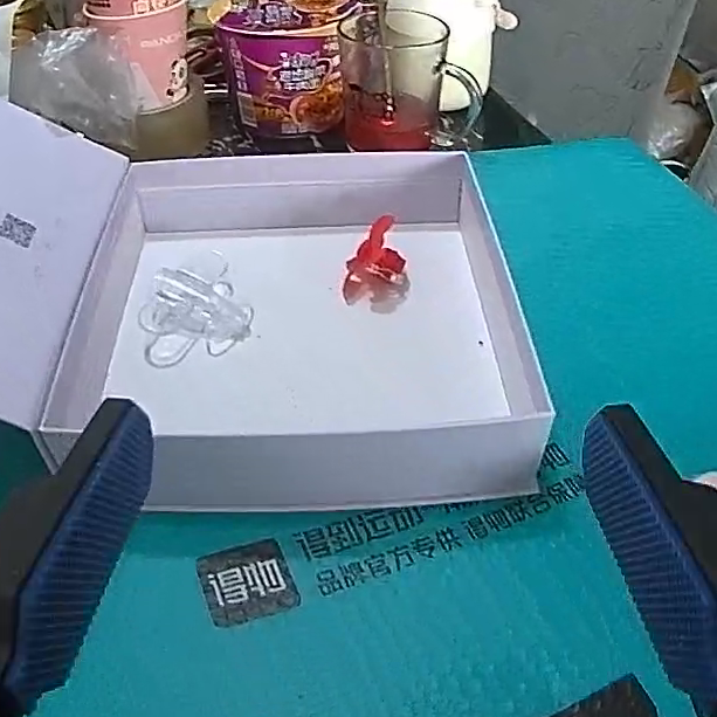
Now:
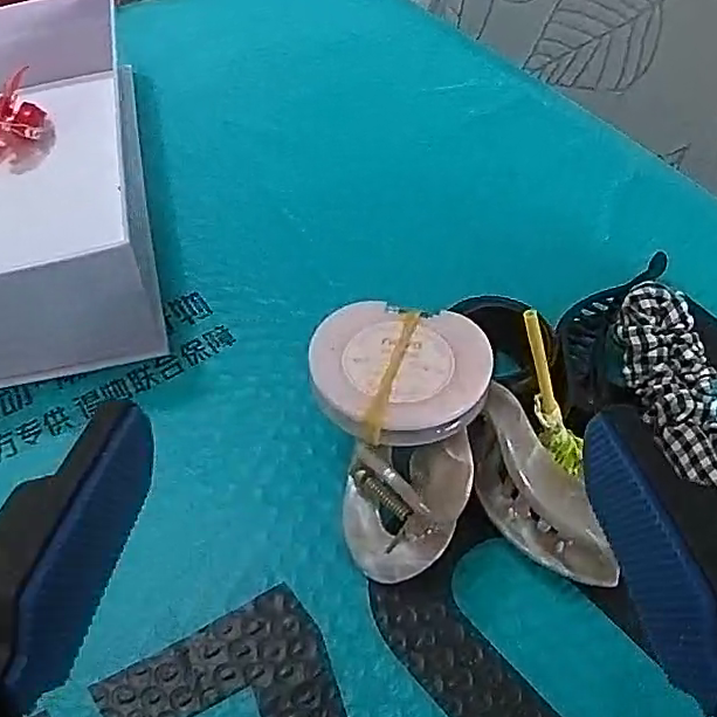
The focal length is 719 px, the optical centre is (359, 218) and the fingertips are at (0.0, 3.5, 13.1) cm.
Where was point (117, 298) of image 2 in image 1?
[527, 453]
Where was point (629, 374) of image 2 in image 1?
out of view
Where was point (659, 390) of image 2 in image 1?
out of view
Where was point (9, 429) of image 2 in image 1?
[405, 543]
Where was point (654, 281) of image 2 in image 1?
out of view
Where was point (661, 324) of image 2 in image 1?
out of view
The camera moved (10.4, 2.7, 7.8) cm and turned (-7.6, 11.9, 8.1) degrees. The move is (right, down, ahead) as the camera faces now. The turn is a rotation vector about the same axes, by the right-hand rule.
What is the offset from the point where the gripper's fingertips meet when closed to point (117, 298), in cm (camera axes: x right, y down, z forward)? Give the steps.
Match in image 1: (527, 453)
Lens distortion: too large to triangulate
Depth ≈ 24.0 cm
Right of the camera ≈ -8.5 cm
Down from the camera ≈ 2.8 cm
Offset = (right, down, depth) - fingertips = (-8.5, 2.8, 24.0) - (0.0, 3.5, 13.1) = (-8.5, -0.7, 10.9) cm
Between the fingers? no
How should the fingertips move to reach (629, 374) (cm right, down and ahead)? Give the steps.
Match in image 1: out of view, so can't triangulate
Depth ≈ 23.8 cm
Right of the camera ≈ 9.6 cm
Down from the camera ≈ 5.5 cm
Offset = (right, down, depth) - fingertips = (9.6, 5.5, 23.8) - (0.0, 3.5, 13.1) = (9.6, 2.0, 10.7) cm
Between the fingers? no
